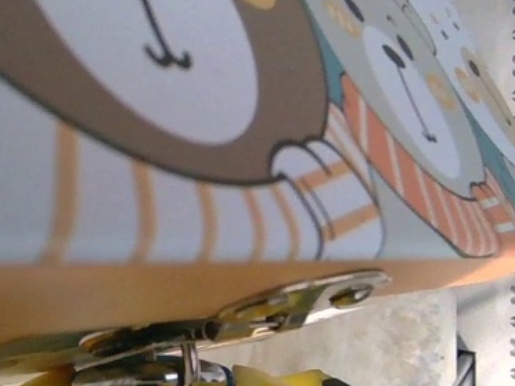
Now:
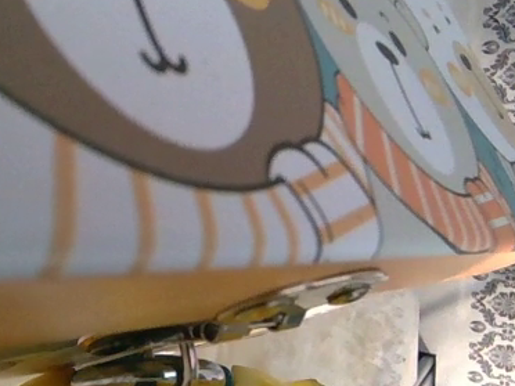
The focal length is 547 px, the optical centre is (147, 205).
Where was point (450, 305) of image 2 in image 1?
[488, 300]
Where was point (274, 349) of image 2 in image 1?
[308, 349]
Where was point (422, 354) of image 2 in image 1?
[461, 352]
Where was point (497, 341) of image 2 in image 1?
out of view
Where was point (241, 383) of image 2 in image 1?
on the gripper
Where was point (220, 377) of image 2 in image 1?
on the gripper
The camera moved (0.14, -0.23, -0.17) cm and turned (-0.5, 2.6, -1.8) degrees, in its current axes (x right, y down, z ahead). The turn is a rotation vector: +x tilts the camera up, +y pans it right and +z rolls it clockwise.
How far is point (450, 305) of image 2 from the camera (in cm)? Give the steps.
In image 1: (488, 300)
Lens distortion: too large to triangulate
Estimated depth ≈ 60.6 cm
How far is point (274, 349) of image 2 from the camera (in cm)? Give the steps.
In image 1: (308, 349)
Lens distortion: small
Corrected for the turn = (308, 349) rotated by (0.5, -2.6, 1.8) degrees = (277, 347)
Disparity in x = 277 − 274 = 3 px, too small to triangulate
Estimated depth ≈ 31.9 cm
